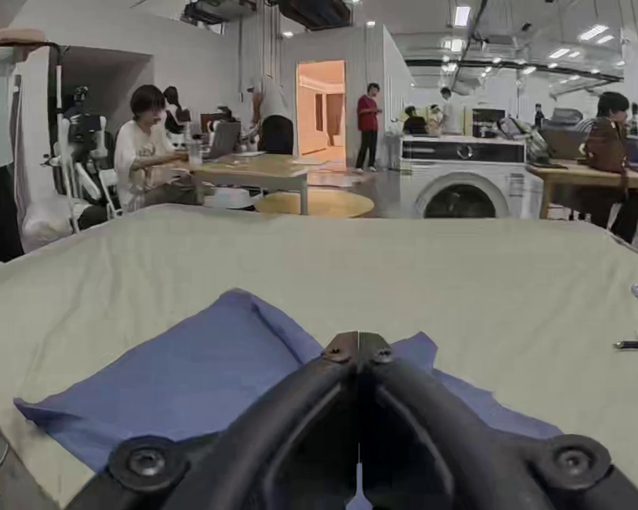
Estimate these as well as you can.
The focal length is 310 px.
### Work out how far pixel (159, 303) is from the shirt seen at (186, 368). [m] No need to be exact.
The Euclidean distance from pixel (159, 303) to the shirt seen at (186, 368) measures 0.2 metres.

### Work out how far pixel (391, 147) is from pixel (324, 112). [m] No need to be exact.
The Euclidean distance from pixel (391, 147) to pixel (324, 112) measures 1.7 metres.

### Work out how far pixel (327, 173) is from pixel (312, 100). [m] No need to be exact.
The Euclidean distance from pixel (327, 173) to pixel (312, 100) measures 2.0 metres.

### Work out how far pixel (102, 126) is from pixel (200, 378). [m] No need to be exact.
The Euclidean distance from pixel (102, 126) to pixel (200, 378) measures 3.3 metres.

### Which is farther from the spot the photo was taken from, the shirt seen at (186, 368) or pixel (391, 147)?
When the shirt seen at (186, 368) and pixel (391, 147) are compared by camera distance, the farther is pixel (391, 147).

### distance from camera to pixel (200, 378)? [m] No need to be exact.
The estimated depth of pixel (200, 378) from the camera is 0.4 metres.

